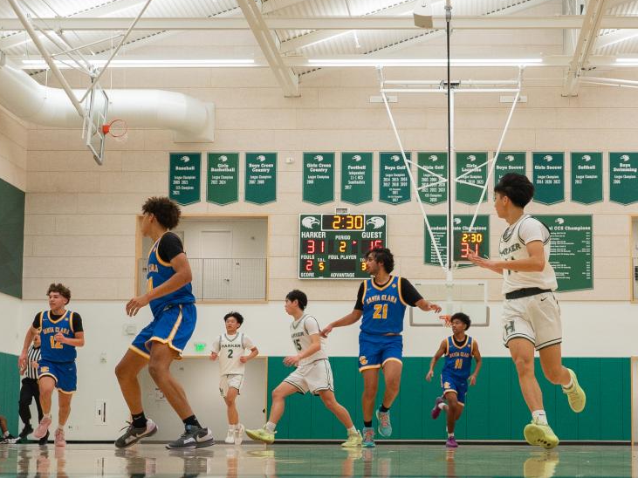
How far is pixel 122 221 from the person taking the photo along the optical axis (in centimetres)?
2339

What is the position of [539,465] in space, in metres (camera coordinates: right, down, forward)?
(1.27, 1.30, 6.09)

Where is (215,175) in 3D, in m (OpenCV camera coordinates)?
(-2.12, -1.31, 23.27)

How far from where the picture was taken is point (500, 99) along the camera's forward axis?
74.2ft

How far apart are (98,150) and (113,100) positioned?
2333 mm

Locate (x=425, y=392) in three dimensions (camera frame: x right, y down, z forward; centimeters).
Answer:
(213, 305, 2137)

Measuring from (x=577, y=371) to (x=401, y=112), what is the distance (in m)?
6.54

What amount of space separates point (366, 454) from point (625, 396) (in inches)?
550

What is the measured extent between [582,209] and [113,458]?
16.9 m

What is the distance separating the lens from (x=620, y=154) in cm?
2229

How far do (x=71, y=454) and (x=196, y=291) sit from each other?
14596 millimetres

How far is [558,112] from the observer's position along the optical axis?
22.5m

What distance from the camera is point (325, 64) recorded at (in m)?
21.3

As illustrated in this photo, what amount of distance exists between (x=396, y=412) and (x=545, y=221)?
4.93 m

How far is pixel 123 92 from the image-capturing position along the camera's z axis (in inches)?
879

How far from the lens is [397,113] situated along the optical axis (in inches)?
906

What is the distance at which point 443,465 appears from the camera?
603 centimetres

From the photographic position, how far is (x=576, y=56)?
20.1m
